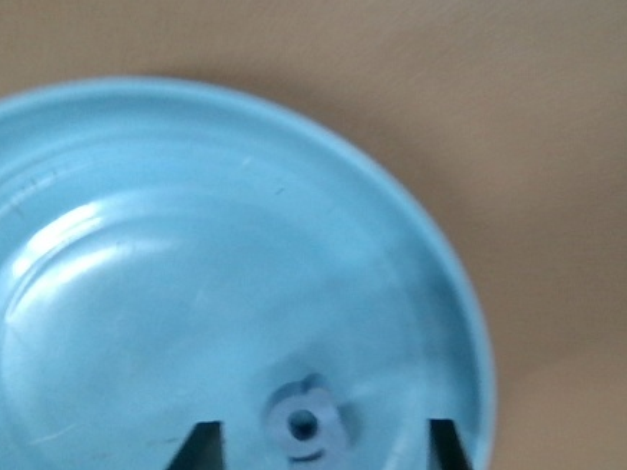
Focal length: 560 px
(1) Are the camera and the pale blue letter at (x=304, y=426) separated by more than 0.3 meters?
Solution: No
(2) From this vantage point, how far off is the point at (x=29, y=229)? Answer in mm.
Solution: 174 millimeters
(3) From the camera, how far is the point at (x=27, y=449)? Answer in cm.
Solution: 19.1 centimeters
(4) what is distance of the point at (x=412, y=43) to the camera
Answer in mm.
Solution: 168 millimeters
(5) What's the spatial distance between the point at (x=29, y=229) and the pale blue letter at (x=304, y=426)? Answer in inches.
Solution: 4.2 inches
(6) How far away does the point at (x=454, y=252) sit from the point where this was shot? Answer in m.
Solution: 0.182 meters
